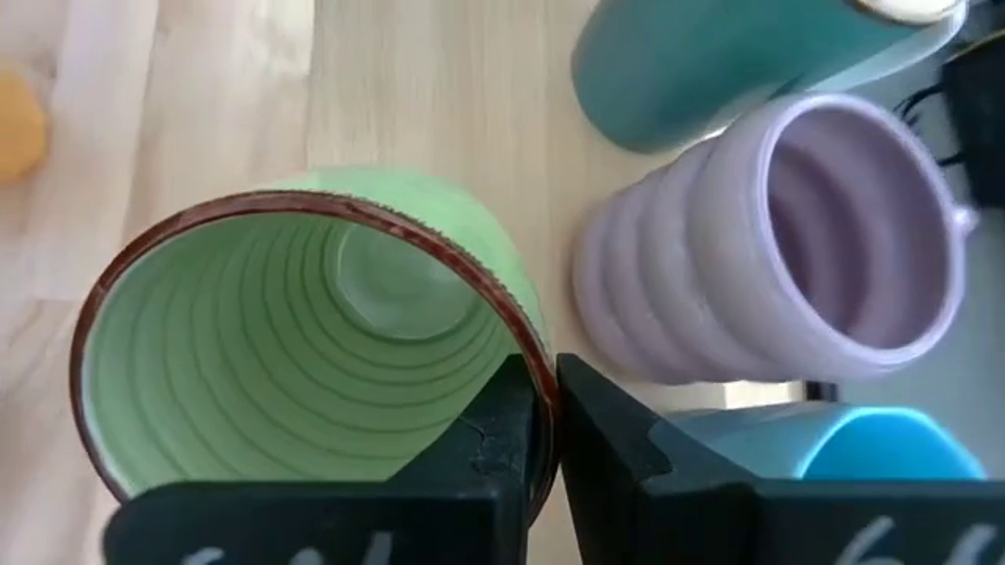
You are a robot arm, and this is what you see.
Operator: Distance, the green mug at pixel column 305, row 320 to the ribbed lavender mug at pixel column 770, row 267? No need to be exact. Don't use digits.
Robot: Thirteen centimetres
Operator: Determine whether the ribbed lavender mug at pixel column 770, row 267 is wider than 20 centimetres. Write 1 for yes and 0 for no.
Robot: 0
